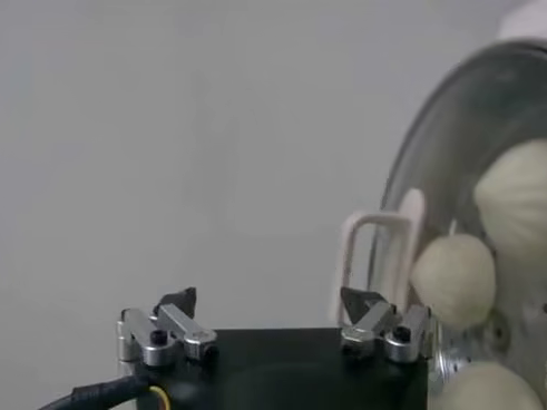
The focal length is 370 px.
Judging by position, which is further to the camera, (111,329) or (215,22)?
(111,329)

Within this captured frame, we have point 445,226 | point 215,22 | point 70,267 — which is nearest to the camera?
point 445,226

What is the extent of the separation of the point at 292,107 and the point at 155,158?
0.709 ft

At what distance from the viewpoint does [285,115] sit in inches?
20.80

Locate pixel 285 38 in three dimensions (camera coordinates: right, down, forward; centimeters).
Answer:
(1.6, -23.3, 51.7)

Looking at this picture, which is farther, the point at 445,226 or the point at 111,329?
the point at 111,329

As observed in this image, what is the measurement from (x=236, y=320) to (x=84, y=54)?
46.4 centimetres

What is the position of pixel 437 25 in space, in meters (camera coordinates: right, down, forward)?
(0.226, -0.249, 0.522)

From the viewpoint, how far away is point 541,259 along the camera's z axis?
0.241 metres

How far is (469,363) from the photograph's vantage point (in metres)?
0.314

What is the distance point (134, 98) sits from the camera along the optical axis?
0.534m

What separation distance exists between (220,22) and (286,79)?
125 mm

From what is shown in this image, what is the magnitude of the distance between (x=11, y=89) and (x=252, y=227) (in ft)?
1.401

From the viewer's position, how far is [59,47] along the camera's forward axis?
1.735 feet

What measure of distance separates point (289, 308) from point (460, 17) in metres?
0.479

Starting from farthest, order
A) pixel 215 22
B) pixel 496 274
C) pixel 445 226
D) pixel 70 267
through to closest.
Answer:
pixel 70 267 → pixel 215 22 → pixel 445 226 → pixel 496 274

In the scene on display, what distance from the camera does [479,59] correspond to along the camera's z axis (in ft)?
0.847

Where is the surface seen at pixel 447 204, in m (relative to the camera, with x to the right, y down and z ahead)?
(0.153, 0.000, 0.332)

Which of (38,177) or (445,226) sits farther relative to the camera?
(38,177)

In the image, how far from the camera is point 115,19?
52.3cm

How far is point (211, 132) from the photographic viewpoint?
535 millimetres

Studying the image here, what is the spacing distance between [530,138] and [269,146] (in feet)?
1.075

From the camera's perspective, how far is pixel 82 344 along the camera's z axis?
56.6 centimetres
